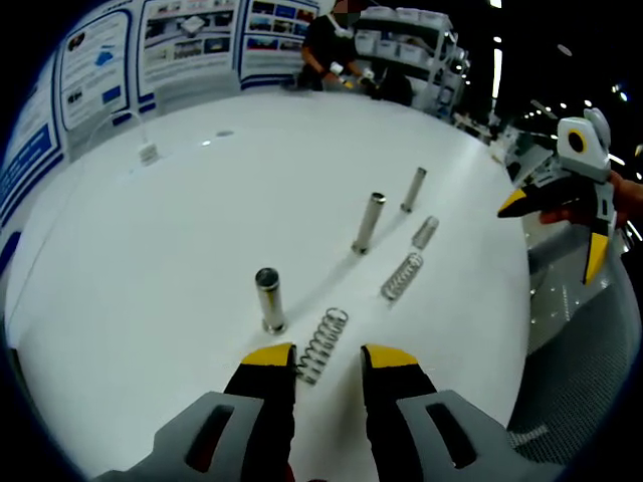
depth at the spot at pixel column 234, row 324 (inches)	5.1
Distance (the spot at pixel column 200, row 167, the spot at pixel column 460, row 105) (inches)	242.1
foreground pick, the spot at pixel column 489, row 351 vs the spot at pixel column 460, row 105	spot at pixel column 489, row 351
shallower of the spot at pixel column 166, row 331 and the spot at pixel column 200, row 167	spot at pixel column 166, row 331
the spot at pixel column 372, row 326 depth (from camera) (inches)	5.6
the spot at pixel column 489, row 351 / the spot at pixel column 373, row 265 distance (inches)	5.6
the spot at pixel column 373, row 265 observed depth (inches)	7.2
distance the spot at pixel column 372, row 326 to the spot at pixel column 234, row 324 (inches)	3.8
